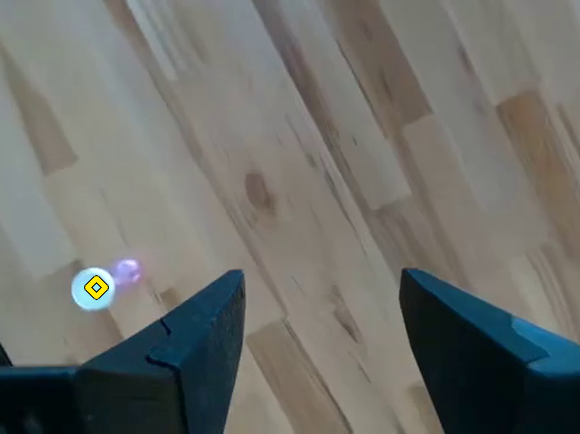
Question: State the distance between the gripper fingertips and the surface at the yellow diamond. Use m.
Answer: Distance from the fingertips to the surface at the yellow diamond: 0.204 m.

